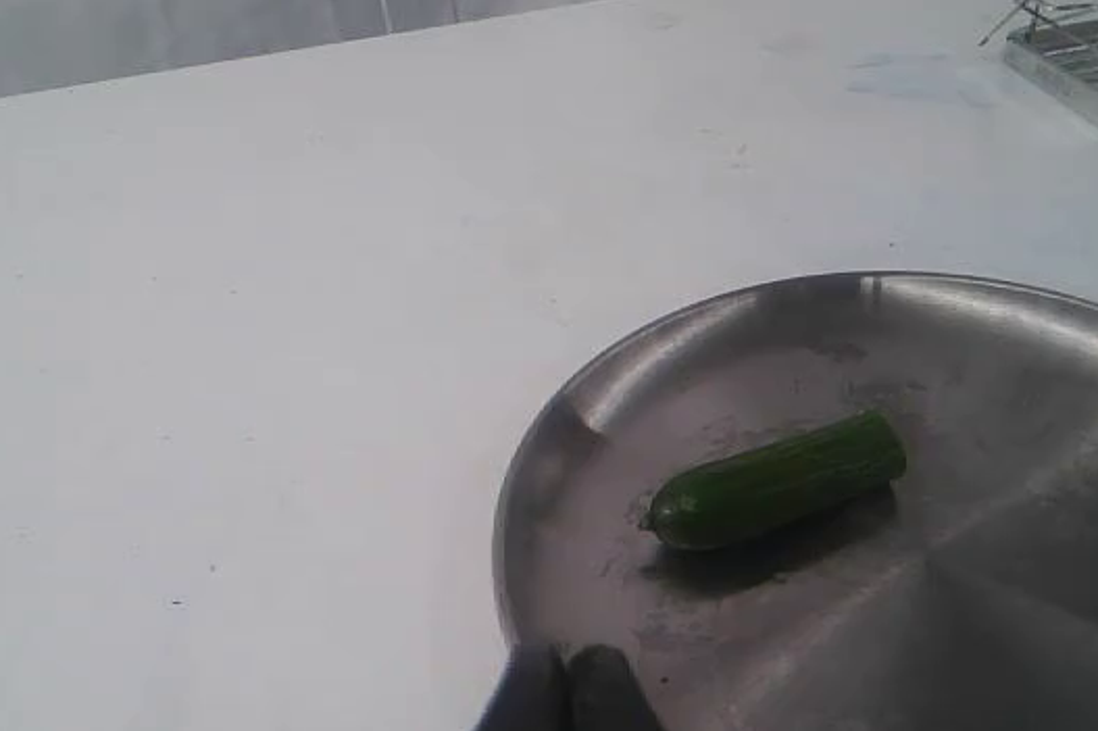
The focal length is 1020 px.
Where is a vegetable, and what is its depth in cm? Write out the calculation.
Position in the image: (776, 484)
Endpoints: (646, 529), (903, 446)
Size in the image = √((903 - 646)² + (529 - 446)²) = 270 px
Actual size ≈ 8.7 cm
Distance from the camera = focal length × actual size / size in the image = 1020 × 8.7 / 270 = 32.9 cm
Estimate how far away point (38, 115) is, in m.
0.630
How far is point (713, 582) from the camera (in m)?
0.304
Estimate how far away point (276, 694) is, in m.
0.289
